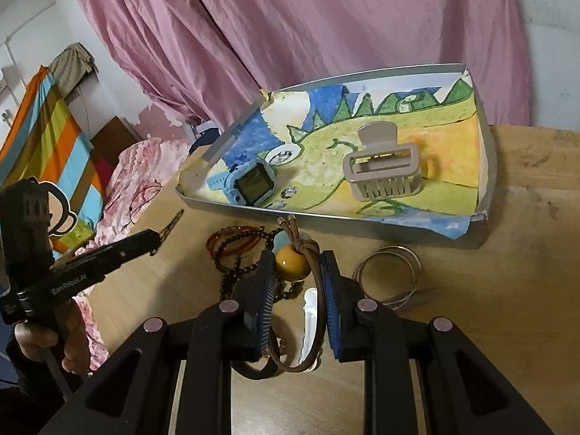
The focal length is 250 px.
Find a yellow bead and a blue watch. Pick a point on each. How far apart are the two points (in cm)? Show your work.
Yellow bead: pixel (292, 266), depth ≈ 10.6 cm
Blue watch: pixel (247, 185), depth ≈ 24.5 cm
Gap across the image ≈ 6.2 cm
Depth gap = 24.5 − 10.6 = 13.9 cm
Total distance = √(gap across the image² + depth gap²) = √(6.2² + 13.9²) = 15.2 cm
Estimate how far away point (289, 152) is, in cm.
31.6
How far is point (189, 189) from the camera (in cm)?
32.6
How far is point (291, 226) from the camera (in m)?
0.122
